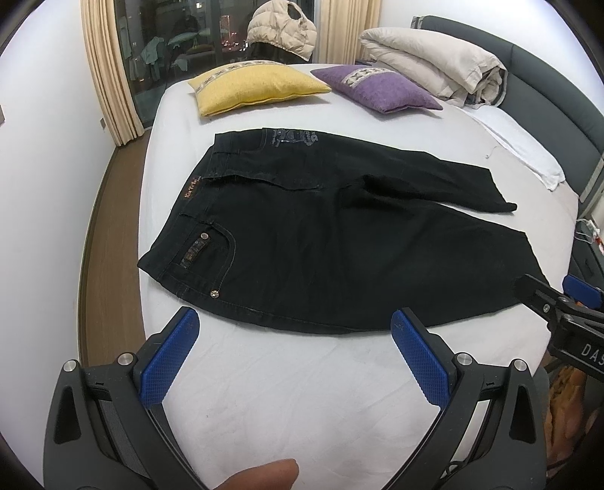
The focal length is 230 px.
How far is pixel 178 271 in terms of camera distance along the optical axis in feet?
0.848

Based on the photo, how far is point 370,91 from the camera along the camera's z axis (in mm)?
604

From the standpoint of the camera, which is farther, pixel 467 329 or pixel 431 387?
pixel 467 329

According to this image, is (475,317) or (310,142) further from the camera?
(310,142)

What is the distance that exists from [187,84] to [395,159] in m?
0.990

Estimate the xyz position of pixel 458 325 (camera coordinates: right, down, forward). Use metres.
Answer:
(0.216, 0.108, 0.243)

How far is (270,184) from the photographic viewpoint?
0.363 metres

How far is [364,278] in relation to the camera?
27.6 cm

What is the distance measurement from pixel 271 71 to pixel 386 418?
83.7 centimetres

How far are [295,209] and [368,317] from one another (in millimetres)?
179

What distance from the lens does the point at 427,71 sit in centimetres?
91.3

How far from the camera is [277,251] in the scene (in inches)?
11.51

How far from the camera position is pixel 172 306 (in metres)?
0.249

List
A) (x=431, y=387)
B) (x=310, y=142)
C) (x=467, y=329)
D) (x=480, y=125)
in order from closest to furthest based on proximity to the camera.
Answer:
(x=431, y=387)
(x=467, y=329)
(x=310, y=142)
(x=480, y=125)

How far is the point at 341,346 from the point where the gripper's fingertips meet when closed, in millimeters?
136

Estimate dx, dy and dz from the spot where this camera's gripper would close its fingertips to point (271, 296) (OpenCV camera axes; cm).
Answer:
(-2.8, 2.4, 12.5)

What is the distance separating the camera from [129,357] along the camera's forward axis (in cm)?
6.3

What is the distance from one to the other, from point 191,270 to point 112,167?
6.156 feet

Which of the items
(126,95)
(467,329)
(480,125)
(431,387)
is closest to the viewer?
(431,387)

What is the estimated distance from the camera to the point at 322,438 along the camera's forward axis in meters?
0.171

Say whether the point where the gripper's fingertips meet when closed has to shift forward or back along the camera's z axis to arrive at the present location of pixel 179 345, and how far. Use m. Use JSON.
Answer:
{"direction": "back", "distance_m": 0.045}

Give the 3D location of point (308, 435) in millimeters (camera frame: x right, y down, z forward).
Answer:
(11, 190, 173)

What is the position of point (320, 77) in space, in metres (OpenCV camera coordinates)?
(0.093, -0.651, 0.739)

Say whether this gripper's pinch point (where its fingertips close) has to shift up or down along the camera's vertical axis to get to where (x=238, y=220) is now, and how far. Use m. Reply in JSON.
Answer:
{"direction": "up", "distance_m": 0.067}

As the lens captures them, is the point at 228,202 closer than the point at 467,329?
No

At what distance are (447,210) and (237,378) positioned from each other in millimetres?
422

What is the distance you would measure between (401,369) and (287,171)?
1.130ft
